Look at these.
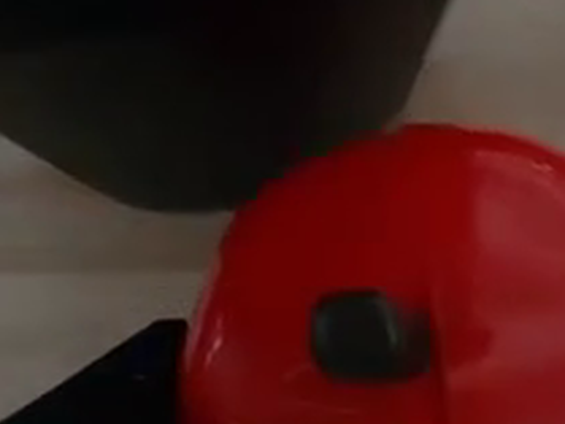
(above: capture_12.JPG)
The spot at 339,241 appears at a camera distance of 87mm.
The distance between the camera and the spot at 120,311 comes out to 146mm.
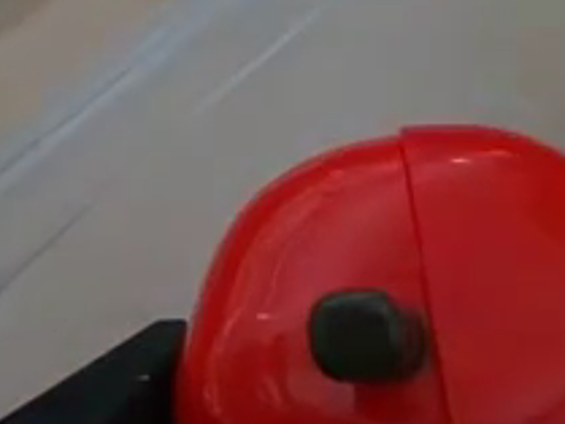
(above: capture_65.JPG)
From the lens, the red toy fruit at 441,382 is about 80mm away.
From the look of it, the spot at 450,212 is 88mm from the camera.
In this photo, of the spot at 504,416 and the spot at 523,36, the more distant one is the spot at 523,36.
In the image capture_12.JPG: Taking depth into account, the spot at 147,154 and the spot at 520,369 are 61mm apart.
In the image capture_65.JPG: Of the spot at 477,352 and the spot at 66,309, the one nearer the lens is the spot at 477,352.
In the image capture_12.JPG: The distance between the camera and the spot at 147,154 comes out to 120mm.
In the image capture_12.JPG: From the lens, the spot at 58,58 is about 80mm away.
